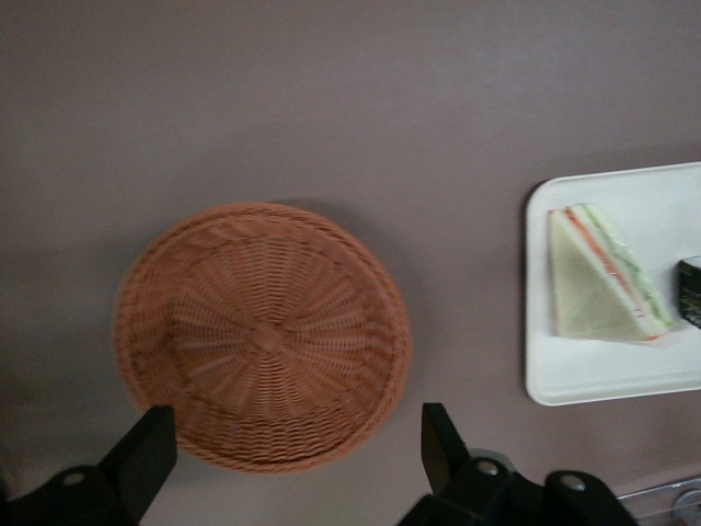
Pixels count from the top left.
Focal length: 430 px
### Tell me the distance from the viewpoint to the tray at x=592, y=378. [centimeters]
50.2 cm

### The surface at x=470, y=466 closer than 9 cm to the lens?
no

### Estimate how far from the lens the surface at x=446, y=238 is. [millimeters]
452 mm

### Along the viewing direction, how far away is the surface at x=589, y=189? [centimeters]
44.0 cm

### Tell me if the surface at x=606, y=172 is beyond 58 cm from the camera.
no

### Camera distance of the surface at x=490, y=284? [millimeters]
468 mm

